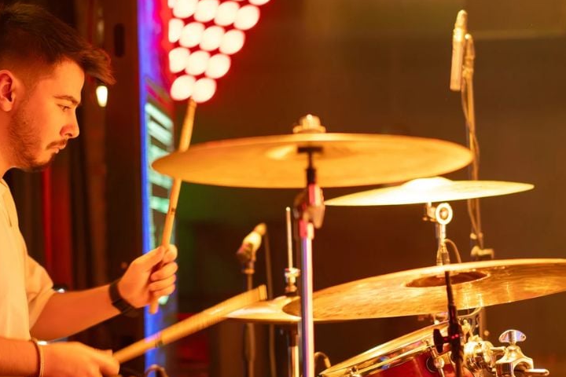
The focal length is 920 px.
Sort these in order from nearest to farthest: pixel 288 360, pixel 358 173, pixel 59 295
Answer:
pixel 358 173
pixel 59 295
pixel 288 360

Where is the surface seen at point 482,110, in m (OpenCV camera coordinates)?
(0.90, -0.35, 4.21)

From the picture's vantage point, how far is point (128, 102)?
3850mm

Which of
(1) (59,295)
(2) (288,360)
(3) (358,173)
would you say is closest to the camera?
(3) (358,173)

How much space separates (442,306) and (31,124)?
1062 millimetres

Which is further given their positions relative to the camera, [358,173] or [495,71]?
[495,71]

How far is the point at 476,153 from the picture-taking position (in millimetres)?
3474

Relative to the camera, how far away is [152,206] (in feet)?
12.9

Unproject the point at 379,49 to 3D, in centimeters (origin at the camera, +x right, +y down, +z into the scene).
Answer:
(44, -63, 421)

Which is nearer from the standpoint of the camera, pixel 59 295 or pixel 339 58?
pixel 59 295

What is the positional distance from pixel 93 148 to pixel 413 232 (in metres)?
1.45

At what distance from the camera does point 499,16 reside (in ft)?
13.9

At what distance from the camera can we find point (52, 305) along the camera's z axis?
2444 mm

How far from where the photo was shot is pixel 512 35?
166 inches

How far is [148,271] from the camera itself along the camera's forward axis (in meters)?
2.34

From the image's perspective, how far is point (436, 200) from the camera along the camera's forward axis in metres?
2.78

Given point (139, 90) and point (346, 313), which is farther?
point (139, 90)

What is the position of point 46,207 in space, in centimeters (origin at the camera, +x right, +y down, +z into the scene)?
(-100, 8, 388)

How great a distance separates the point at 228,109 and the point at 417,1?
985mm

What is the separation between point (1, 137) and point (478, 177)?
2.30 metres

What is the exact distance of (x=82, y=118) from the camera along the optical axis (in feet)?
12.8

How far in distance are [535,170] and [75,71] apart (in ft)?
8.38

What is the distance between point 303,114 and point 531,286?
2.16 m
